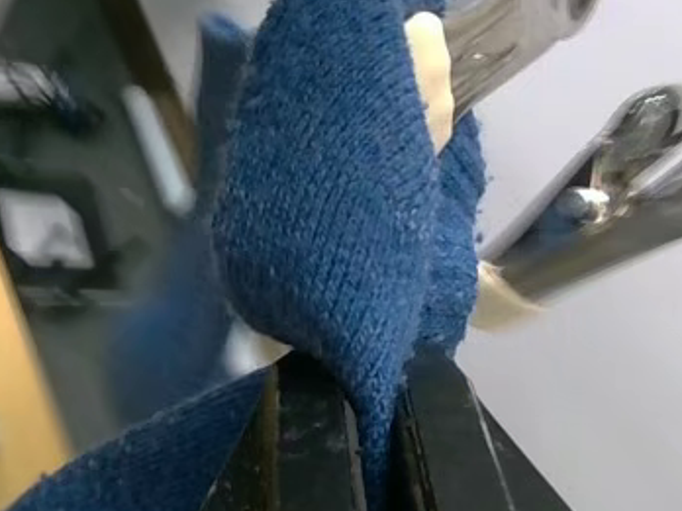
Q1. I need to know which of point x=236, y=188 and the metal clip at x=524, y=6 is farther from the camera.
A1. The metal clip at x=524, y=6

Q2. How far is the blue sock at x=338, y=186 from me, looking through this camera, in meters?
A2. 0.083 m

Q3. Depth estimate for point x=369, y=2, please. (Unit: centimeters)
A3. 8.9 cm

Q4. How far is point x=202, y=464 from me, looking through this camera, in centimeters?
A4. 9.8 cm

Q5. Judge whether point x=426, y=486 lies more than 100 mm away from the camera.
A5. No

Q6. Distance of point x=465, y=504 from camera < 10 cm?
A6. Yes

